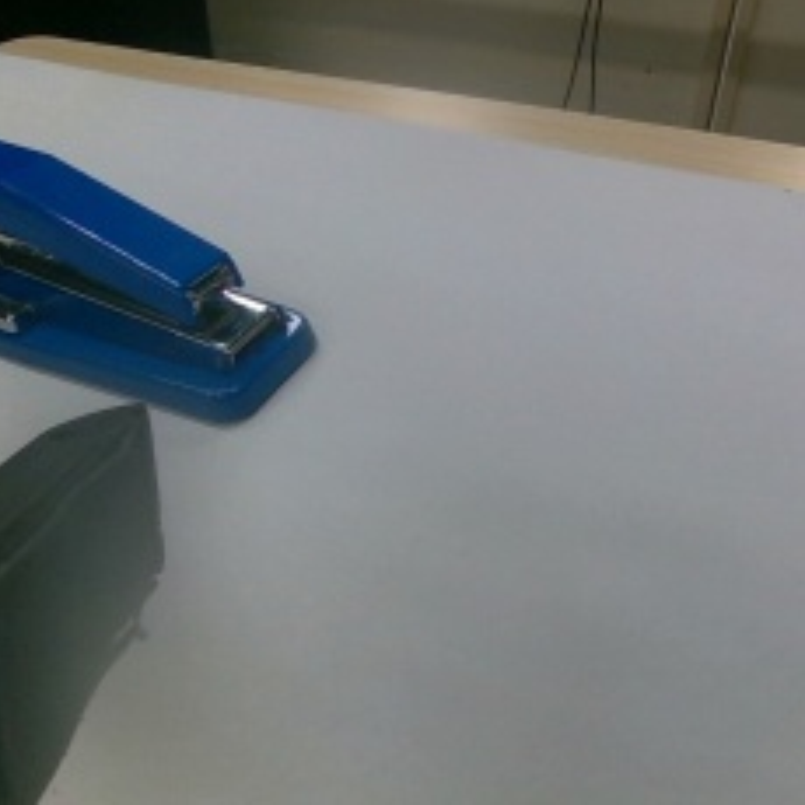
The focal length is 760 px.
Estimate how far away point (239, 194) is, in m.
0.34
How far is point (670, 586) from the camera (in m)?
0.18
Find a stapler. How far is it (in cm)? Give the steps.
Pixel: (92, 288)
Endpoints: (71, 377), (132, 205)
Apparent size = sqrt((132 - 71)^2 + (377 - 205)^2) = 182 px
Actual size ≈ 5.7 cm
Distance = focal length * actual size / apparent size = 760 * 5.7 / 182 = 23.8 cm
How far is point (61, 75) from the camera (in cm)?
46.6
